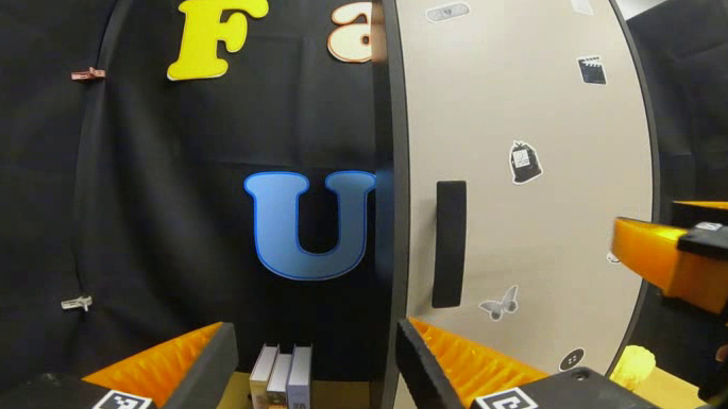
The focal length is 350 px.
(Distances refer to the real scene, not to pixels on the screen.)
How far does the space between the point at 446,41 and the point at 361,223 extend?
533mm

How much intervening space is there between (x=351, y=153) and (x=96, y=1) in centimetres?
92.9

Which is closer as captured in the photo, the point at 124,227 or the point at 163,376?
the point at 163,376

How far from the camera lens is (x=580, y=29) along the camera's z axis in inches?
13.36

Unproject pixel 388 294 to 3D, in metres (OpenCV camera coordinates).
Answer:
(0.031, 0.122, 0.392)

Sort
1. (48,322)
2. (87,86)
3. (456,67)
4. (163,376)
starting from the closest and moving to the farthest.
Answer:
(163,376) → (456,67) → (48,322) → (87,86)

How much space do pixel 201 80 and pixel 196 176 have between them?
0.953 feet

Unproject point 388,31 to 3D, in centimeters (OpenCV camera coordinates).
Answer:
(3.5, -22.3, 34.4)

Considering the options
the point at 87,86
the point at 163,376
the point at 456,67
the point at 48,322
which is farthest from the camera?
the point at 87,86

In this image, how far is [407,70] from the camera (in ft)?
1.13

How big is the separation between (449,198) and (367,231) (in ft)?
1.54

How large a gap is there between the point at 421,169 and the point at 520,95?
15.7 cm

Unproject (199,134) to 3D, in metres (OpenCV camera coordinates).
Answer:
(-0.407, -0.192, 0.754)

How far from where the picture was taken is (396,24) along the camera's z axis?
13.52 inches

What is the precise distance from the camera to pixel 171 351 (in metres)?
0.11

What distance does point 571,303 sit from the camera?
14.44 inches

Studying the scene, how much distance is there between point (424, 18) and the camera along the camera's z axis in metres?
0.34

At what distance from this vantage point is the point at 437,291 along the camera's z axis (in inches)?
13.81

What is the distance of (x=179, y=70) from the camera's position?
0.73 m

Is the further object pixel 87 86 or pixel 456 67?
pixel 87 86

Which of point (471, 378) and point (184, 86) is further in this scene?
point (184, 86)

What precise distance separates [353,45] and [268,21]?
24.8 cm

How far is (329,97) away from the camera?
2.605 feet
